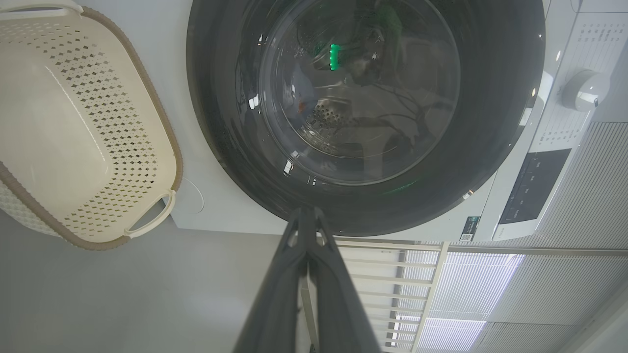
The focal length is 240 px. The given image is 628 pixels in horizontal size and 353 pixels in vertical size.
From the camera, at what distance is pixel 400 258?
611 millimetres

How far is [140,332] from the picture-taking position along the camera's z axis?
1.568ft

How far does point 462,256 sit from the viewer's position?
69.0 centimetres

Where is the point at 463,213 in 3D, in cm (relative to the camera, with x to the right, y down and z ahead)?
(26.9, 7.5, 42.9)

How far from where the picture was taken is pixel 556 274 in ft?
2.21

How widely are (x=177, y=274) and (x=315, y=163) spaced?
0.47 meters

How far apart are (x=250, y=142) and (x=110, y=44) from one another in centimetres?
23.5

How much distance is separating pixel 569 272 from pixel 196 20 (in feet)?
3.58

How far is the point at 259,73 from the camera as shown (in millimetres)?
366

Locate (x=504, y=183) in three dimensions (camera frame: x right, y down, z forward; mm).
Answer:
(317, 19, 391)

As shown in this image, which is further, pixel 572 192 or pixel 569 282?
pixel 569 282

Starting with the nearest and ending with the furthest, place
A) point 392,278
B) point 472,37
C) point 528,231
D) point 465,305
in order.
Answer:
point 472,37, point 528,231, point 392,278, point 465,305

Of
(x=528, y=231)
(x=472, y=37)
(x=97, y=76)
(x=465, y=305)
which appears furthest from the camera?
(x=465, y=305)

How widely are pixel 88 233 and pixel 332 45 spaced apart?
451 mm

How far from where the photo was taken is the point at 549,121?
0.34 meters

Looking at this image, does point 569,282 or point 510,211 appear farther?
point 569,282

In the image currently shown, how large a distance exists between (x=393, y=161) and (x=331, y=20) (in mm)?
232

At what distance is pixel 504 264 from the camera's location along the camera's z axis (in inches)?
26.86

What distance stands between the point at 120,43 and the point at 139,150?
183 mm

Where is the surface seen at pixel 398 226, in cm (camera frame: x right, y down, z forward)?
(14.1, 9.3, 40.6)

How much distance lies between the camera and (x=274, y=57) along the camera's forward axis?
0.36 meters

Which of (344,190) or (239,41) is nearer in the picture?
(239,41)

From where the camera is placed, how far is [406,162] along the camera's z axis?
382 millimetres
